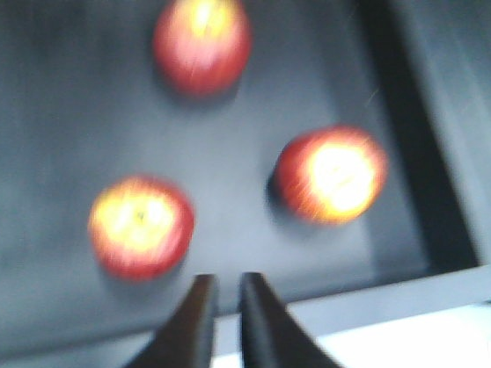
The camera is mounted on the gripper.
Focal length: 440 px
- the red apple seen at (142, 217) offset left or right (inches): 2.0 to the left
- the red apple seen at (142, 217) depth (inches): 10.8
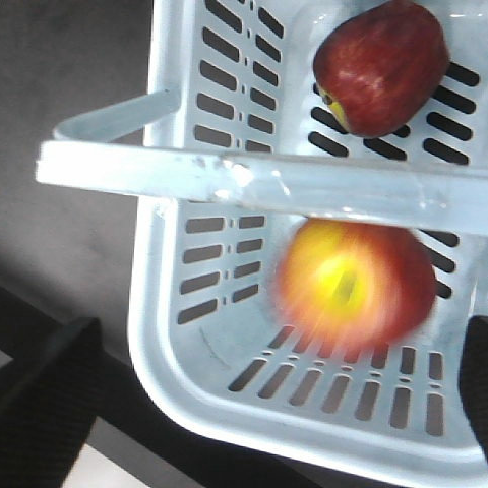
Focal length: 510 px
- the red apple seen at (381, 63) offset left or right (inches): 2.3 to the right
- the red apple seen at (381, 63) depth (inches): 11.7
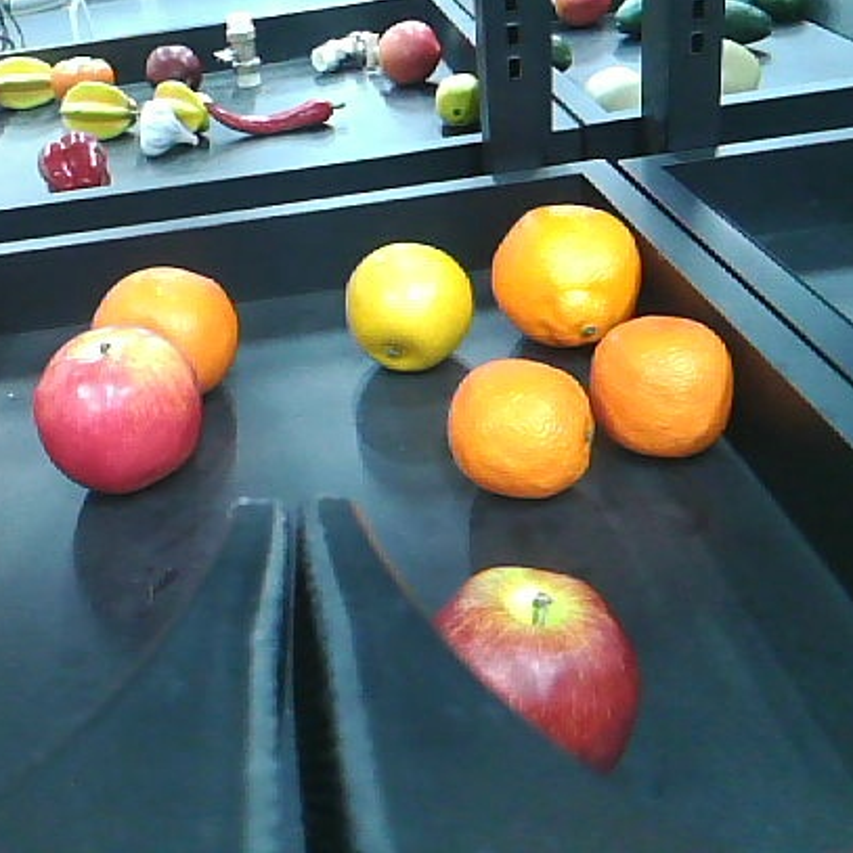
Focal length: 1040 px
- the red apple seen at (537, 633) offset left or right (inches): 3.4 to the right
- the red apple seen at (537, 633) depth (inches): 14.3
